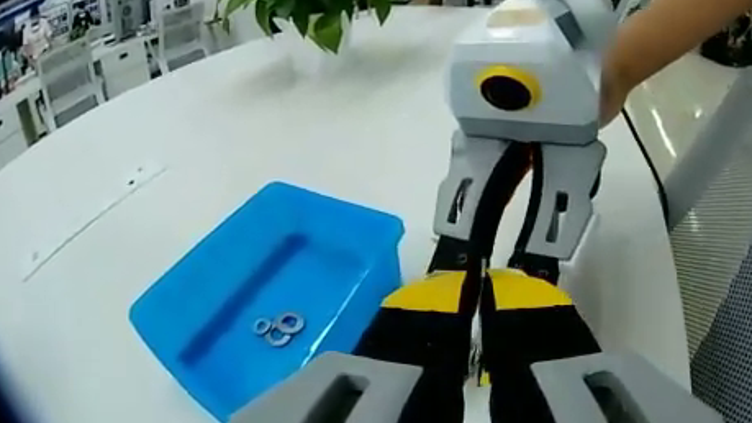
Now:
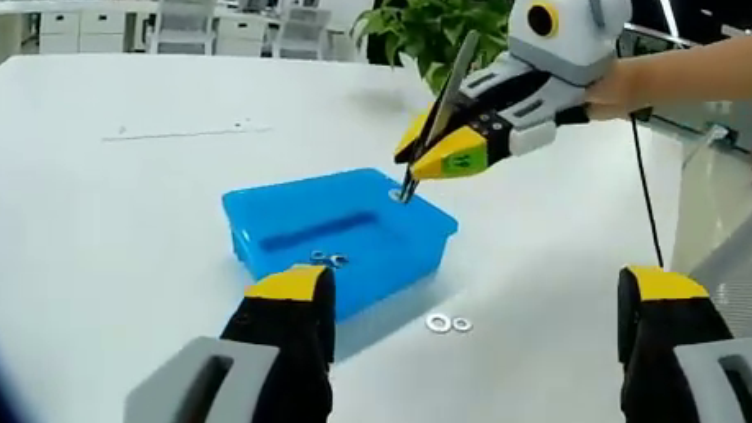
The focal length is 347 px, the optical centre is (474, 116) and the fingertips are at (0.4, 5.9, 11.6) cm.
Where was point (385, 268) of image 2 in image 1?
[347, 308]
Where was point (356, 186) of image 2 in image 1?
[267, 210]
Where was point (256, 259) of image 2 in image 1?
[184, 377]
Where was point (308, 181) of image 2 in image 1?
[213, 234]
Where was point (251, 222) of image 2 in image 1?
[167, 329]
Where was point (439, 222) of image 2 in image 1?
[382, 225]
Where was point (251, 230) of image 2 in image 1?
[167, 343]
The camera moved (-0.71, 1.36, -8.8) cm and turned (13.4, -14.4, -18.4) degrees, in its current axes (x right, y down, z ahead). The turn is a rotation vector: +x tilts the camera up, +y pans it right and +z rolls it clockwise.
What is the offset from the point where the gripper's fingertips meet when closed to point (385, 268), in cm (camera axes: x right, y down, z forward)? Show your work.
Same point in image 1: (347, 308)
Lens distortion: too large to triangulate
Depth ≈ 22.5 cm
Right of the camera ≈ -6.3 cm
Down from the camera ≈ 10.8 cm
Offset = (right, down, depth) - fingertips = (-6.3, 10.8, 22.5) - (0.4, 5.9, 11.6) = (-6.7, 4.9, 10.9) cm
Would closing now pinch that exact spot? no
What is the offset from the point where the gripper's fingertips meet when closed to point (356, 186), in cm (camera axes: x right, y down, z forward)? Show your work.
Same point in image 1: (267, 210)
Lens distortion: large, but it mostly cancels out here
With the camera's turn undone = (267, 210) rotated by (-13.4, 14.4, 18.4) degrees = (332, 230)
Disparity in y = 230 - 186 = 44 px
Pixels from centre = 230 - 116 = 114 px
Depth = (focal length × move down - pixels from centre × move ahead) / disparity = (347 × 1.36 - 114 × (-8.8)) / 44 = (471.92 - (-1003.2)) / 44 = 1475.12 / 44 = 33.5 cm
Right of the camera ≈ -12.0 cm
Down from the camera ≈ 7.1 cm
Offset = (right, down, depth) - fingertips = (-12.0, 7.1, 33.5) - (0.4, 5.9, 11.6) = (-12.4, 1.2, 21.9) cm
Would closing now pinch that exact spot? no
